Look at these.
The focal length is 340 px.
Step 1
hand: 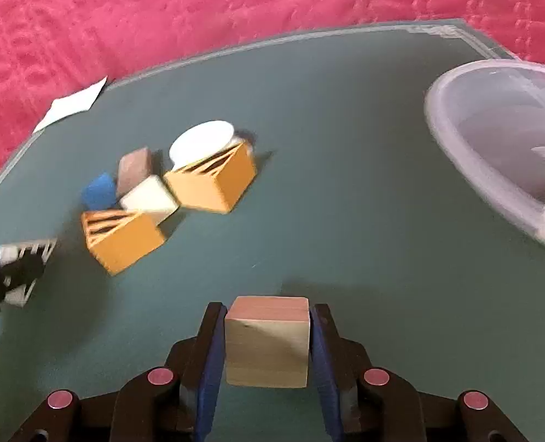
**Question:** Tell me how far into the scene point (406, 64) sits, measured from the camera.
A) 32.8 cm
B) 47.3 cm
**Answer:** A)

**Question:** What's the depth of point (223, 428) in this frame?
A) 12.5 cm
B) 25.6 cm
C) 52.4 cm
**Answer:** A)

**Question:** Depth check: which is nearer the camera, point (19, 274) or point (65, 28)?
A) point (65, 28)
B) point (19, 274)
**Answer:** B)

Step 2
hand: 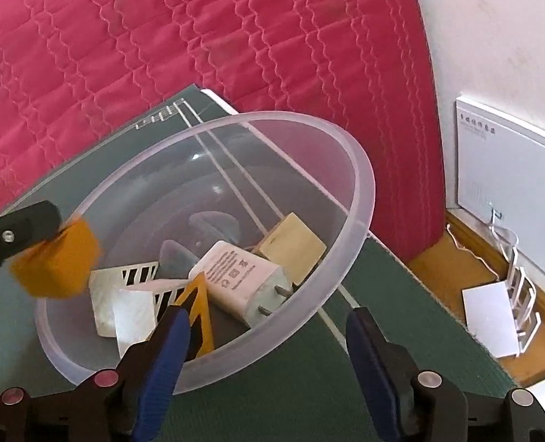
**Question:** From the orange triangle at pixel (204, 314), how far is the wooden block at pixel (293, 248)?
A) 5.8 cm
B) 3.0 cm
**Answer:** A)

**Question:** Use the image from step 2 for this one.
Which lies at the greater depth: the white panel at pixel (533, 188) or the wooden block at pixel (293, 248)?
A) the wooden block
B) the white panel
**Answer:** B)

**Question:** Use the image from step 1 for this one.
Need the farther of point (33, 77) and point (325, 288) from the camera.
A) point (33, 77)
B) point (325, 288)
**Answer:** A)

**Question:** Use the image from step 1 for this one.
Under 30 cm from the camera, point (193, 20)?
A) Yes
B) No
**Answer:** B)

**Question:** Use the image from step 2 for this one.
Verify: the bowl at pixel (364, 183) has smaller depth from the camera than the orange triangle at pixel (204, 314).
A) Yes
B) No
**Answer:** B)

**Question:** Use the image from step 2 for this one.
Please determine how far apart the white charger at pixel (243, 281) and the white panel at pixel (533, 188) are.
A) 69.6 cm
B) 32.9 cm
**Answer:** A)

